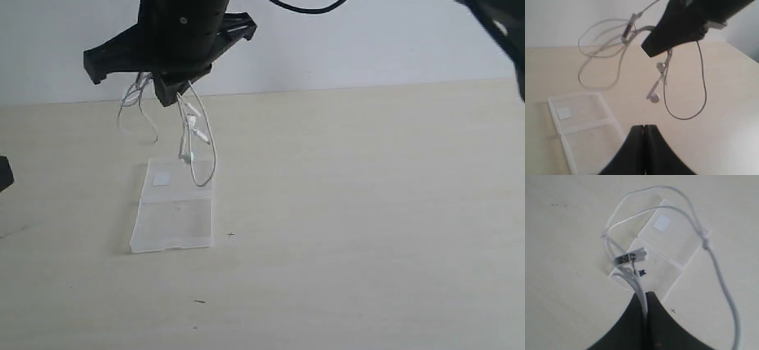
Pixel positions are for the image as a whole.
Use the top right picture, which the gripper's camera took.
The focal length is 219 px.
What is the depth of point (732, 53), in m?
0.96
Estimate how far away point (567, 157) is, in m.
0.37
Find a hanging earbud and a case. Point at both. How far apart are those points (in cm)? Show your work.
Hanging earbud: at (654, 97), depth ≈ 56.4 cm
Case: at (584, 134), depth ≈ 42.0 cm
Gap in the image plane ≈ 15.5 cm
Depth gap = 56.4 − 42.0 = 14.4 cm
Distance = √(gap in the image plane² + depth gap²) = √(15.5² + 14.4²) = 21.2 cm
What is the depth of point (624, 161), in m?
0.08
